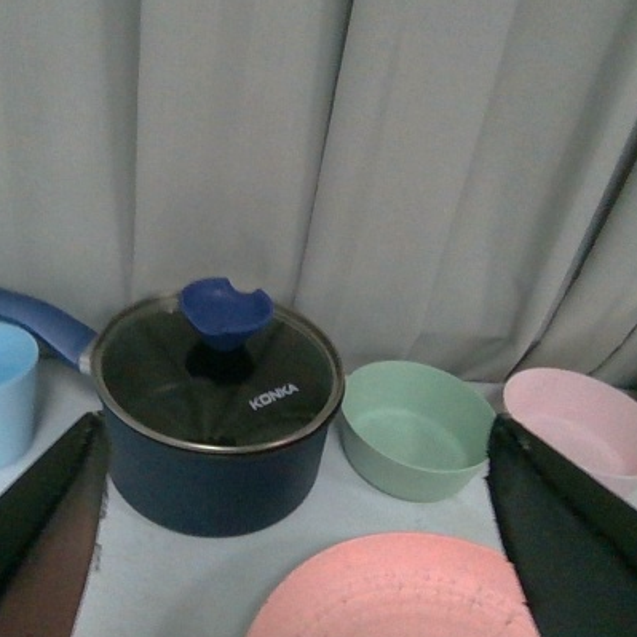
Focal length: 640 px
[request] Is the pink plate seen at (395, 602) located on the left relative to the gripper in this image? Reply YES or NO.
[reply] NO.
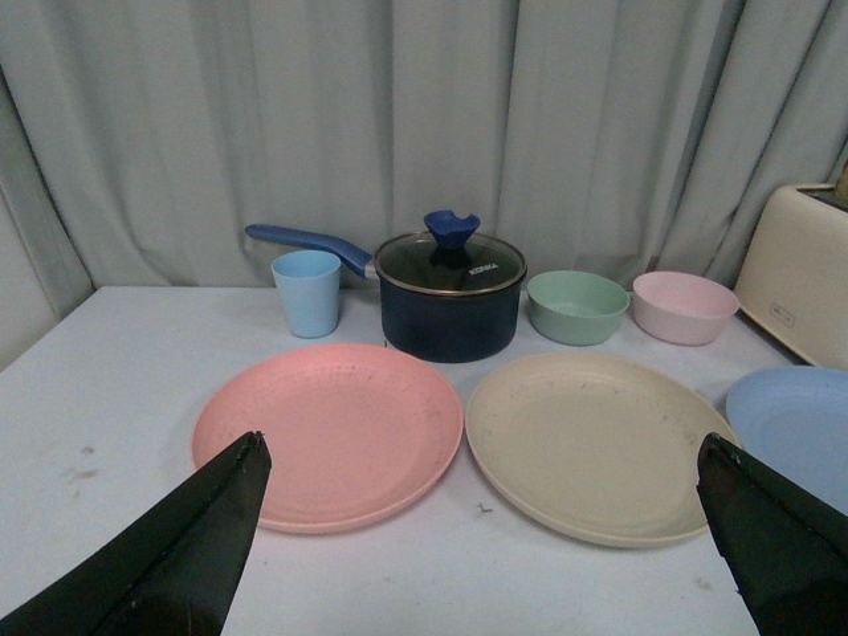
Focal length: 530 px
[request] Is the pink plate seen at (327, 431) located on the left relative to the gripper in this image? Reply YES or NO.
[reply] YES.
